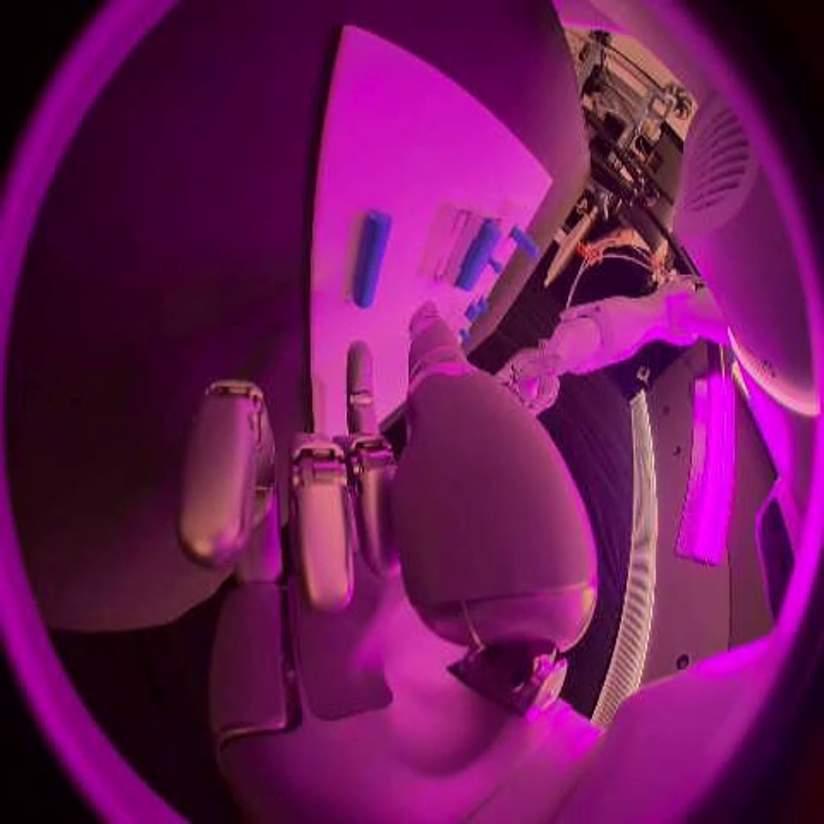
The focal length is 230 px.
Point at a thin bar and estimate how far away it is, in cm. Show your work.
Location: (371, 258)
Endpoints: (359, 305), (380, 213)
Size in the image = √((380 - 359)² + (305 - 213)²) = 94 px
Real size ≈ 4.9 cm
Depth = focal length × real size / size in the image = 230 × 4.9 / 94 = 12.0 cm
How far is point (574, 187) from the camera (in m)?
0.367
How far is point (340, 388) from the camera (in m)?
0.225
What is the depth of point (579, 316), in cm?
38.4
